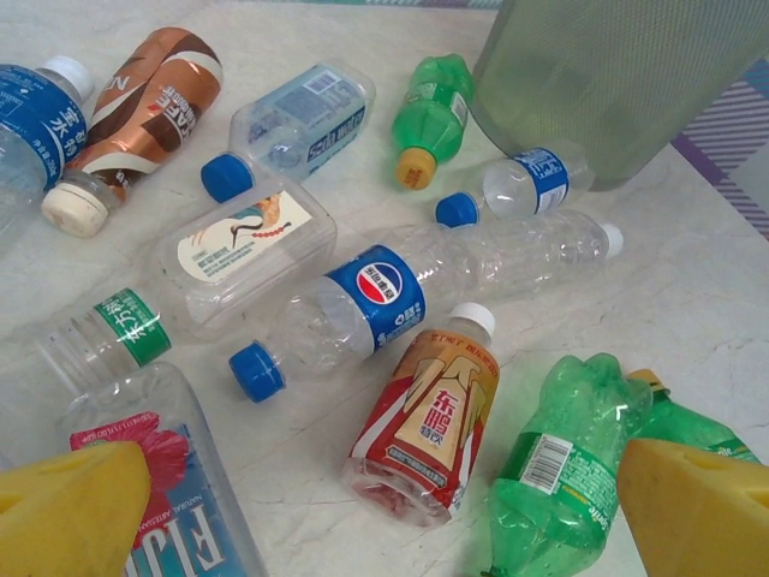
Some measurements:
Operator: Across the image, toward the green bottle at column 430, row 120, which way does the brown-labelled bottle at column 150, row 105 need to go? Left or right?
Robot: right
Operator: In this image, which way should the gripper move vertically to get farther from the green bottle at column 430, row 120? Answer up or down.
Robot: down
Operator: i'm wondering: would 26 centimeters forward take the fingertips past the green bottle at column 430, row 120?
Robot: no
